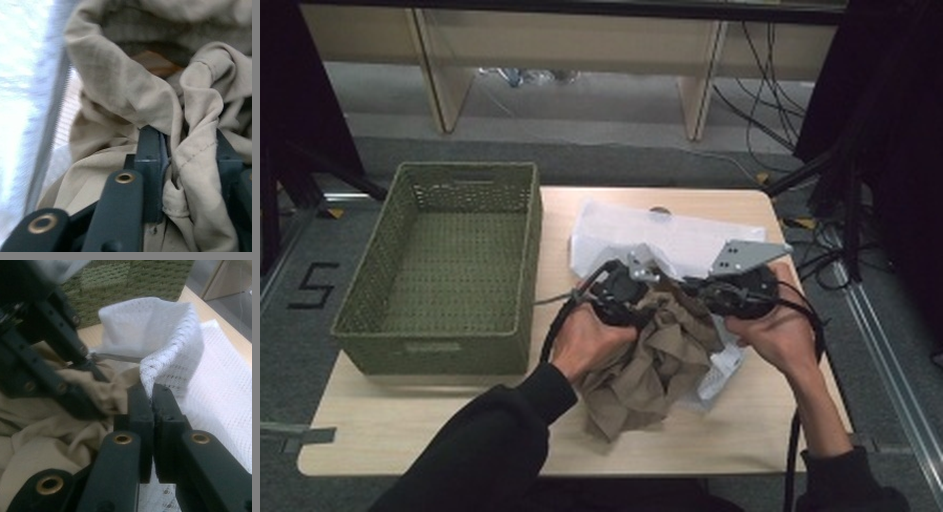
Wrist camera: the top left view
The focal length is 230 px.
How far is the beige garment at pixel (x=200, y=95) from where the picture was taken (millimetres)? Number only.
82
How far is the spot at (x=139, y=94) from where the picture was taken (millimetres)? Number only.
92
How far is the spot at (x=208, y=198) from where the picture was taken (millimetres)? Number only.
65
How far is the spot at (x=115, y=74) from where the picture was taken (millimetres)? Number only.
95
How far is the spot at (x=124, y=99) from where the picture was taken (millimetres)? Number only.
97
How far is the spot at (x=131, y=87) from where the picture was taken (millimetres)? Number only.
92
